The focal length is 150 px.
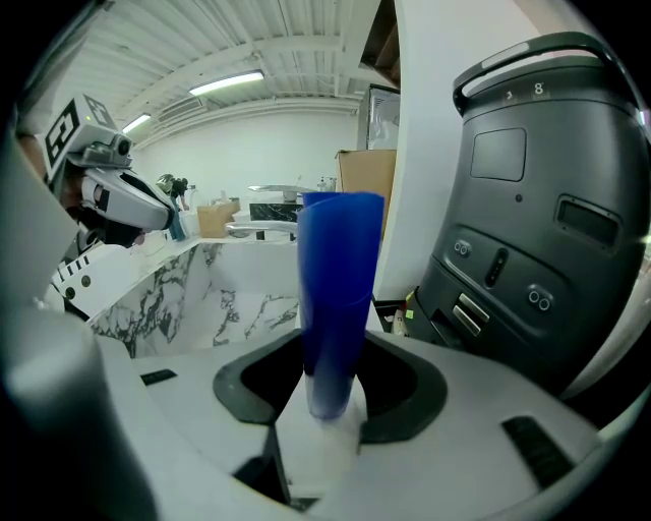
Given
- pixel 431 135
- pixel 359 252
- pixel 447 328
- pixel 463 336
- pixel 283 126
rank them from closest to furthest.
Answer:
pixel 359 252
pixel 463 336
pixel 447 328
pixel 431 135
pixel 283 126

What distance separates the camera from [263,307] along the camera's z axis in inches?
15.51

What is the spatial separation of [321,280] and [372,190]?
2.375 feet

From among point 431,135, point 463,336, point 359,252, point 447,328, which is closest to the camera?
point 359,252

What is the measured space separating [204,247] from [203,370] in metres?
0.46

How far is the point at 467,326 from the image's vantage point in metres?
0.29

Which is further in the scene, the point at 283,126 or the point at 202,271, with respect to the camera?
the point at 283,126

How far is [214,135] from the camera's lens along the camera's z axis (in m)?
2.47

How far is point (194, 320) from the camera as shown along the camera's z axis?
0.31 metres

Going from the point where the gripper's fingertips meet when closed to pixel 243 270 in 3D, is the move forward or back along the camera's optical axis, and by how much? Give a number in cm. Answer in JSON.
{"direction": "forward", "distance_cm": 29.8}

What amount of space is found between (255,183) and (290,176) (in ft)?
2.62

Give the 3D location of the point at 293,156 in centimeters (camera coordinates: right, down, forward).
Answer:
(-75.6, -205.7, 279.7)

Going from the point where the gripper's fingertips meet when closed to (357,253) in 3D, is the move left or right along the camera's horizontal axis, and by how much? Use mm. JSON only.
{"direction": "right", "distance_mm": 18}

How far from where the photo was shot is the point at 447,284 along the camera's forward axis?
38.7 cm

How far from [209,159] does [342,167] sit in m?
3.98

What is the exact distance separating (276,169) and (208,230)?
6.305 ft

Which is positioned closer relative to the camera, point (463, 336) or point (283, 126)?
point (463, 336)

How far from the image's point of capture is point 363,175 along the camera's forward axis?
2.155 ft

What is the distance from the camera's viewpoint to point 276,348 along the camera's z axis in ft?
0.25

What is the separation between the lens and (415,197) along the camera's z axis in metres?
0.56

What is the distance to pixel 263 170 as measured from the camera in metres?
2.89

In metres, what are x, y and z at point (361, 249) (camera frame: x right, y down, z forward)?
(0.013, -0.003, 0.064)

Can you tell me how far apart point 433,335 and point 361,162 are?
2.432 ft

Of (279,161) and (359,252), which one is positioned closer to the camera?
(359,252)

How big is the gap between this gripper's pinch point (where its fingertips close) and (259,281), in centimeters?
37.3

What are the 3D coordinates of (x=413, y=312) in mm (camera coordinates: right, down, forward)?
(329, 225, 544)

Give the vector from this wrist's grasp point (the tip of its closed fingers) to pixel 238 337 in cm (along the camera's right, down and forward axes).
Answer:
(-20.4, 13.4, 19.3)
